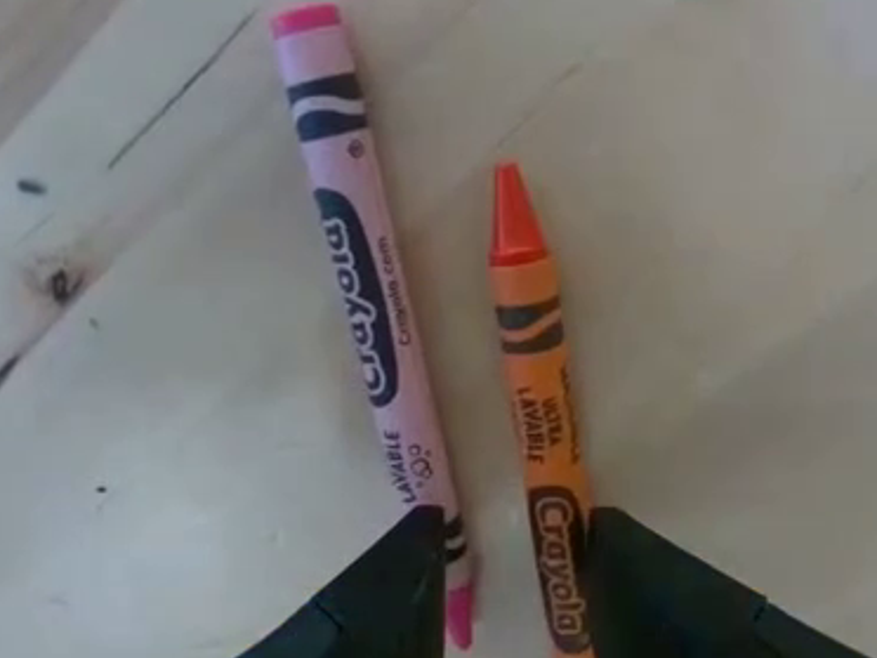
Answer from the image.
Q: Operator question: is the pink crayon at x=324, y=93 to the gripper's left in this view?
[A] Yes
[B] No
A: [A] Yes
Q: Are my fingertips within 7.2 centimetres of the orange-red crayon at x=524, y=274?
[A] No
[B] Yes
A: [B] Yes
